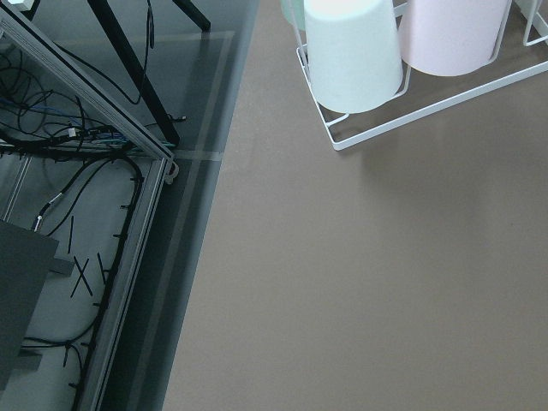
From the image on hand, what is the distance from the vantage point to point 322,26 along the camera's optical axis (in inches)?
10.40

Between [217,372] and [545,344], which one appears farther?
[217,372]

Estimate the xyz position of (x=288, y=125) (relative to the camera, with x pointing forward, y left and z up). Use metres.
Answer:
(0.423, -0.015, 0.088)

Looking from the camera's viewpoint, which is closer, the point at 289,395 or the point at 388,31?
the point at 388,31

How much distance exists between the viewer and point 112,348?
1.190 metres

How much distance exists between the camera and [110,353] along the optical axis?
117.9 centimetres

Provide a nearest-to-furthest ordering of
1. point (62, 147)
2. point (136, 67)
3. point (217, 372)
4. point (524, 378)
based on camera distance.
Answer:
point (524, 378) → point (217, 372) → point (136, 67) → point (62, 147)

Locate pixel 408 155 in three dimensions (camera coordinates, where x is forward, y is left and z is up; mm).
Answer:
(381, -128, 50)

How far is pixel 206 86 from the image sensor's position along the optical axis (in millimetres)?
1578

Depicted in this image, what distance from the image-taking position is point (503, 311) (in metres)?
0.318

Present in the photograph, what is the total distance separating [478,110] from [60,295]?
1318mm

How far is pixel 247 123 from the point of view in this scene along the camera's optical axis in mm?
437

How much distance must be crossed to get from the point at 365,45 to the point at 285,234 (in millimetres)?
186

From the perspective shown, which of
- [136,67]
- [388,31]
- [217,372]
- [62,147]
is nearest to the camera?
[388,31]

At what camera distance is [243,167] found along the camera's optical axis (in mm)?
421

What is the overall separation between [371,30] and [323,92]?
0.063 meters

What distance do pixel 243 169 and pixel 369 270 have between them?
6.51 inches

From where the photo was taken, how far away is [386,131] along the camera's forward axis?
1.295 feet

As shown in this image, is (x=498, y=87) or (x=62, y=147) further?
(x=62, y=147)

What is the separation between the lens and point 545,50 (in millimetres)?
379

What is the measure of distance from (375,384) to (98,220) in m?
1.226

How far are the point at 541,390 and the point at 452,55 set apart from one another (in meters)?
0.257

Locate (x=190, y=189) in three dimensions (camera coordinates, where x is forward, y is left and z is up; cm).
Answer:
(143.6, 30.2, 6.5)
